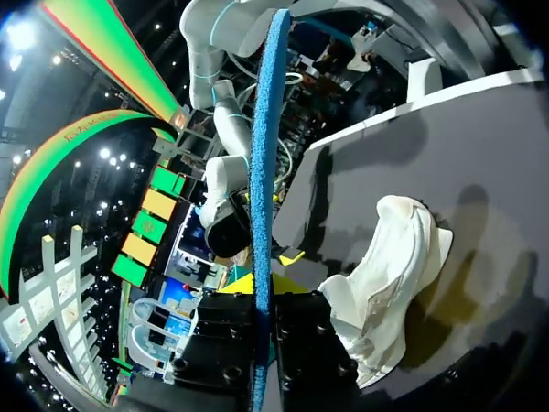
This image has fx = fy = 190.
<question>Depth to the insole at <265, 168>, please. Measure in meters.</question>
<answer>0.07 m.</answer>
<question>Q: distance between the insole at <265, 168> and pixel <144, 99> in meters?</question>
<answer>6.09 m.</answer>
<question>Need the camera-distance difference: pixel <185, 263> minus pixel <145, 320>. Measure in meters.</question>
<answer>1.92 m.</answer>
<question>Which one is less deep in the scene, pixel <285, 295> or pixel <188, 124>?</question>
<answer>Pixel <285, 295>.</answer>
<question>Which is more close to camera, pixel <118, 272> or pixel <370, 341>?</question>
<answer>Pixel <370, 341>.</answer>
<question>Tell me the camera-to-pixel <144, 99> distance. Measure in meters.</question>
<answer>3.92 m.</answer>
